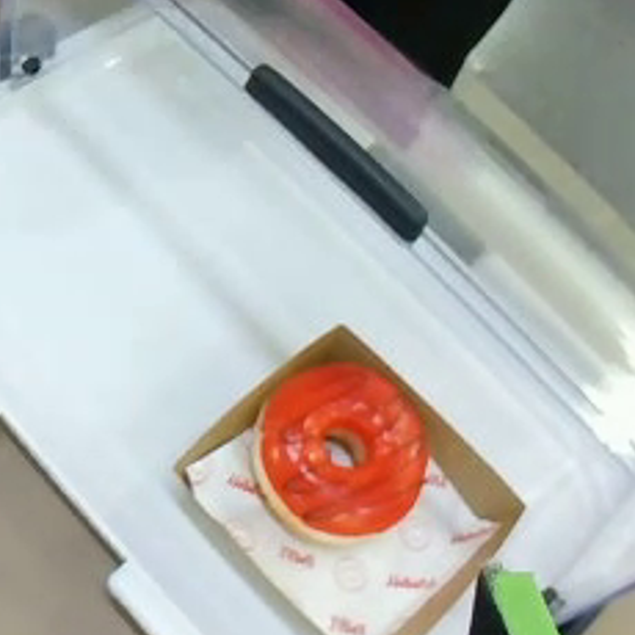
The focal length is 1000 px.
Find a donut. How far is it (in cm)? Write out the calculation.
Pixel: (346, 407)
Opposite edges: (340, 365), (340, 542)
Size in the image = 542 - 365 = 177 px
Actual size: about 9.2 cm
Distance = focal length * actual size / size in the image = 1000 * 9.2 / 177 = 52.0 cm
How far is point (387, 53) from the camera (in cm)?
42.3
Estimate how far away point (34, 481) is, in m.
0.501
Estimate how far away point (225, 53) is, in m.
0.408
